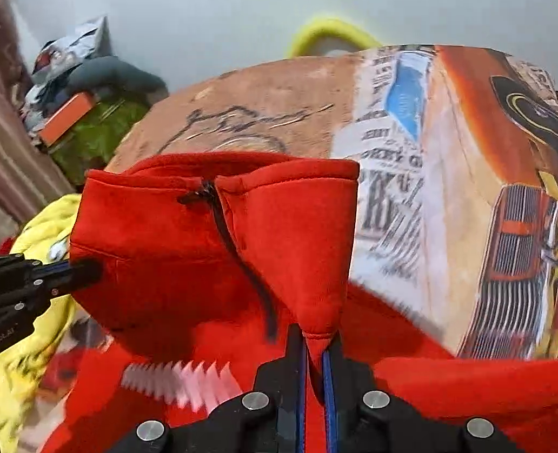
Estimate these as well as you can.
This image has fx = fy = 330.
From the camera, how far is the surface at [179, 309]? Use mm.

233 mm

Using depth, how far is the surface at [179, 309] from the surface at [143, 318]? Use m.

0.039 m

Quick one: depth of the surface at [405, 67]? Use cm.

41.4 cm

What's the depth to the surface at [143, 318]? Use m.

0.245 m

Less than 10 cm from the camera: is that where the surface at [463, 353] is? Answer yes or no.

no

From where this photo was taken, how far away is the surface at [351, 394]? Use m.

0.080 m

